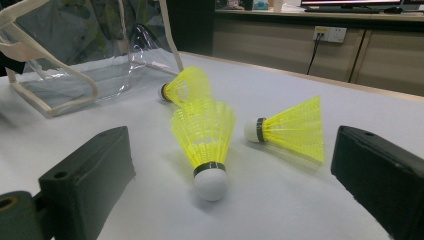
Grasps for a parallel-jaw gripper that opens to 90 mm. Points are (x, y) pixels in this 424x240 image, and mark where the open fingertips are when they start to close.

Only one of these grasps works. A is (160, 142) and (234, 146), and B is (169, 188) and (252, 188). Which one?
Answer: B

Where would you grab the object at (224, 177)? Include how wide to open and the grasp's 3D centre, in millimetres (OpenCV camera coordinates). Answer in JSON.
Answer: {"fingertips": [[177, 170], [237, 169]], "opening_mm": 51, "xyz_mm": [-4, 42, 181]}

